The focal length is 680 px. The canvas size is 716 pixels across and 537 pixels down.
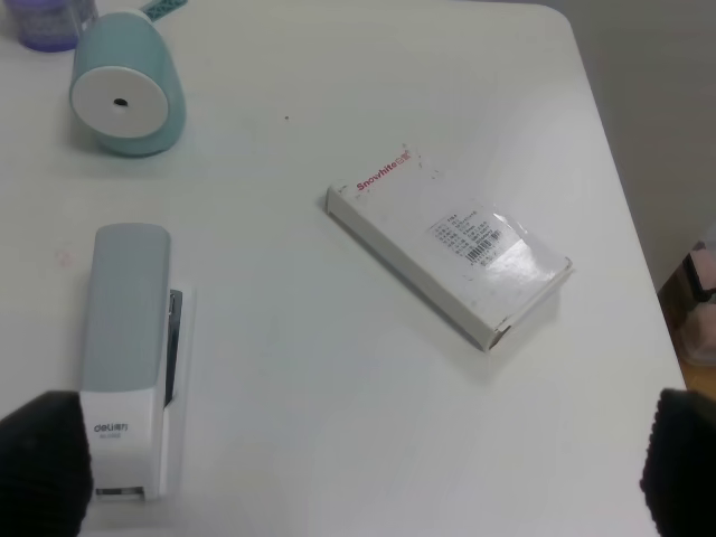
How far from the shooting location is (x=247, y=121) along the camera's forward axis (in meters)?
0.533

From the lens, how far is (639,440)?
0.401 metres

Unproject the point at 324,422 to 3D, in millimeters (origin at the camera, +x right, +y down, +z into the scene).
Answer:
(-20, 88, 391)

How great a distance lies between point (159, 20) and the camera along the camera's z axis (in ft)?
1.963

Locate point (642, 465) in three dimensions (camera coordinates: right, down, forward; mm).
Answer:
(161, 112, 392)

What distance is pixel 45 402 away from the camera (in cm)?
10.8

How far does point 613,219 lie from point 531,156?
0.080 metres

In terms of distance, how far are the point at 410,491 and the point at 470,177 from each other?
24.6 centimetres

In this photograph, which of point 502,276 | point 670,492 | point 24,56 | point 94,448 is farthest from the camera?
point 24,56

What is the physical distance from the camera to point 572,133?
0.556 m

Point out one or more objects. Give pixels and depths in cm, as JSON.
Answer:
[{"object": "stapler", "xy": [129, 348], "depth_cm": 34.2}, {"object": "sharpener", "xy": [124, 94], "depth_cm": 43.8}]

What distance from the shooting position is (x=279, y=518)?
358 millimetres

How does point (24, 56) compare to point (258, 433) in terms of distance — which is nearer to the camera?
point (258, 433)

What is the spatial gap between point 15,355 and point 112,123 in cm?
16.1

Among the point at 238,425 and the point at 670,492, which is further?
the point at 238,425

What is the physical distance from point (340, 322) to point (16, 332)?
194 millimetres

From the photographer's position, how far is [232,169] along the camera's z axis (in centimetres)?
50.2

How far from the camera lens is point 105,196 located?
47.8 centimetres
